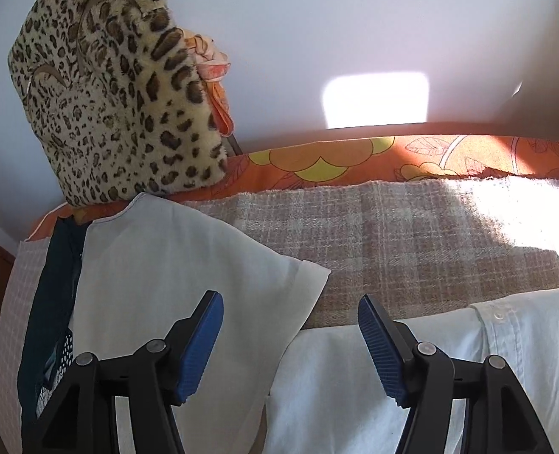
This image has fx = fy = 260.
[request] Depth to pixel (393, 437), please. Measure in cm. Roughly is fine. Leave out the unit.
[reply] 8
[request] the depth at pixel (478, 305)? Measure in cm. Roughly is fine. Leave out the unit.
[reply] 12
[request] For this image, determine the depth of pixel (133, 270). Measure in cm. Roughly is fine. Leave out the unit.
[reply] 24
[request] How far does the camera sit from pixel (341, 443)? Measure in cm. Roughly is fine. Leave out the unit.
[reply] 9
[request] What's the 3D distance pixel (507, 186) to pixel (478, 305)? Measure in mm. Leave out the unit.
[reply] 132
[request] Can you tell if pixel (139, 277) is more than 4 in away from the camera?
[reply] Yes.
